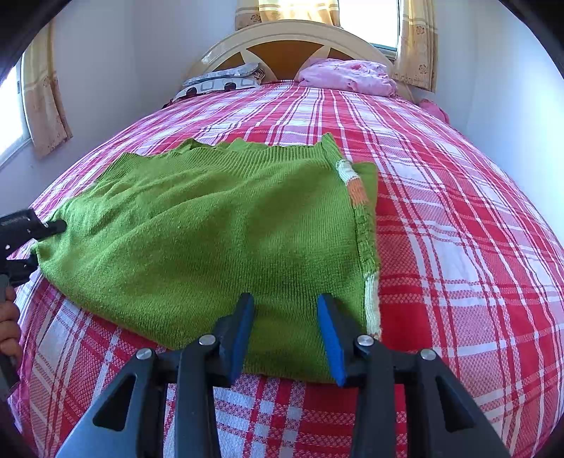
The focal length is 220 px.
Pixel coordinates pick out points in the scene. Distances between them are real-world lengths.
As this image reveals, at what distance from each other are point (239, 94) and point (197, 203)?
3.145 feet

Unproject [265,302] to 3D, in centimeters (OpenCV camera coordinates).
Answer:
(-1.0, 3.1, 11.1)

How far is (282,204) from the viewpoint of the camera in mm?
155

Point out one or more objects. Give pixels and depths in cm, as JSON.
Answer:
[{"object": "bed", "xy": [458, 246], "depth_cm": 14.7}, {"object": "sweater", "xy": [219, 239], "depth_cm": 12.9}]

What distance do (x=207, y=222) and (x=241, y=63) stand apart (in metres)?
1.677

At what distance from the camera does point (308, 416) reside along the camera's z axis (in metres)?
0.076

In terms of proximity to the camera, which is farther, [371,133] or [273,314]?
[371,133]

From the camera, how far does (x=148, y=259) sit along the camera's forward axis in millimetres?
117

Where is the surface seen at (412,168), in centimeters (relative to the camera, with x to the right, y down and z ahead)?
(17.5, -10.3, 24.9)

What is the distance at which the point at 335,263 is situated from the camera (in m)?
0.119

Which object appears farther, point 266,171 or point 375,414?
point 266,171

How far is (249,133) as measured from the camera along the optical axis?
1.111ft

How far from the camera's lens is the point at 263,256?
0.406 ft

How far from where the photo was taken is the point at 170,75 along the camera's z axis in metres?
1.199

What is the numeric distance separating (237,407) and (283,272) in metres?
0.077

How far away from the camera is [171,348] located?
9.7 cm

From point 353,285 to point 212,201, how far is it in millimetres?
107

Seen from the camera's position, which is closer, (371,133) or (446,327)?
(446,327)
